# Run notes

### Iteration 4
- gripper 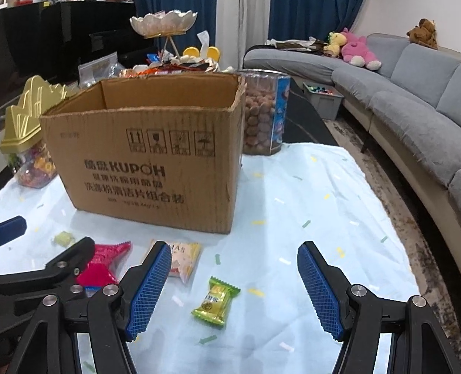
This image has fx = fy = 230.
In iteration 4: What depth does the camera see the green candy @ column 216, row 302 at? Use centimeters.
18.7

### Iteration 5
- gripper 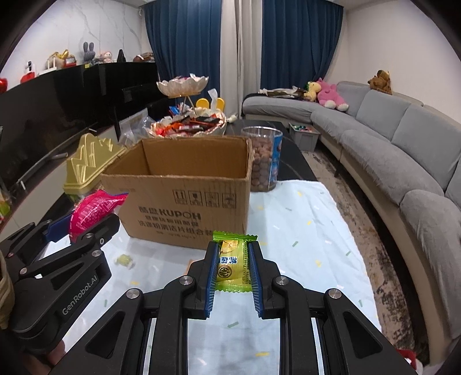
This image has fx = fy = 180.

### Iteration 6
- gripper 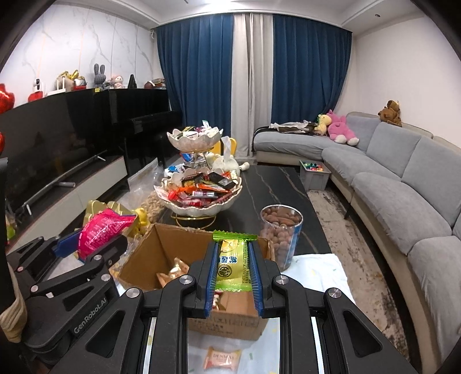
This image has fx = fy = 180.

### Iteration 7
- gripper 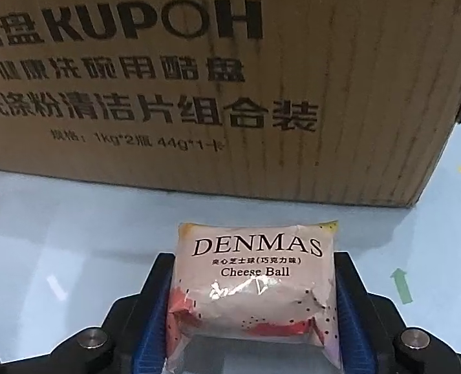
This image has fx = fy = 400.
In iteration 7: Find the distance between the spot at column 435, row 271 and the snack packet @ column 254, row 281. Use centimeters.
8.4
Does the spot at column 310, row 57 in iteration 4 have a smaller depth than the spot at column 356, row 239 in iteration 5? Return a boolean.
False

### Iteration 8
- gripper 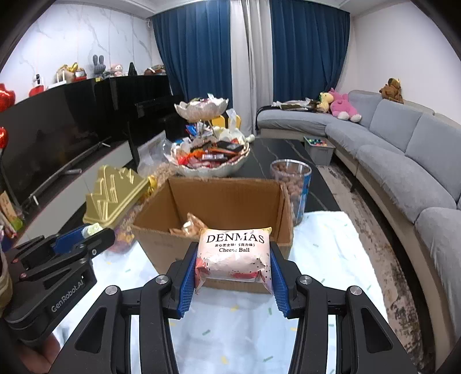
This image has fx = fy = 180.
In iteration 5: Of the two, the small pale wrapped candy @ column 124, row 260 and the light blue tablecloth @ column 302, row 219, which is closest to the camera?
small pale wrapped candy
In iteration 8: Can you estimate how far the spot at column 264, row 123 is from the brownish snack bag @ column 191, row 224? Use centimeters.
168.6
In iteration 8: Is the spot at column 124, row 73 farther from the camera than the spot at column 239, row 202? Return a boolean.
True
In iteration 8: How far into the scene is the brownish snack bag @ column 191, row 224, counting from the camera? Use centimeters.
36.7
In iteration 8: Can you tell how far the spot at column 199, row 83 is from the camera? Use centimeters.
217.3
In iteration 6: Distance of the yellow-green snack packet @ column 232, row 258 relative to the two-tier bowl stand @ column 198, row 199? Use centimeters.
42.3
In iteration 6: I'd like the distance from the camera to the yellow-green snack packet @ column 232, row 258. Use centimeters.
10.6
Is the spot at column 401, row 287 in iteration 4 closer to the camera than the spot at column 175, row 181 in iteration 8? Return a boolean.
True
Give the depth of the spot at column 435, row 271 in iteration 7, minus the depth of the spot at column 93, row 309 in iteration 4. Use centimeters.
7.6
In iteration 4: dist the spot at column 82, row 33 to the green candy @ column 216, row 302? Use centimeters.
225.1
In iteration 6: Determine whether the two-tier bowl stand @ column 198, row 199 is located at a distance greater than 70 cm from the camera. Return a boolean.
False
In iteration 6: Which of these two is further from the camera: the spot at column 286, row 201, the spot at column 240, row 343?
spot at column 286, row 201
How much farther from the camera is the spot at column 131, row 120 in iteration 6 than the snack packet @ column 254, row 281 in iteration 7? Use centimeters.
124.5
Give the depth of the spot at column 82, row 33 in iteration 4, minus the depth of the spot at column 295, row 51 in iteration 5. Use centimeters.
-47.3
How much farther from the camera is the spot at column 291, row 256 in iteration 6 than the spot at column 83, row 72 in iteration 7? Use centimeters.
27.3
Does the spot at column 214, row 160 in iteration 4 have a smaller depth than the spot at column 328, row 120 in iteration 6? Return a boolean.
True
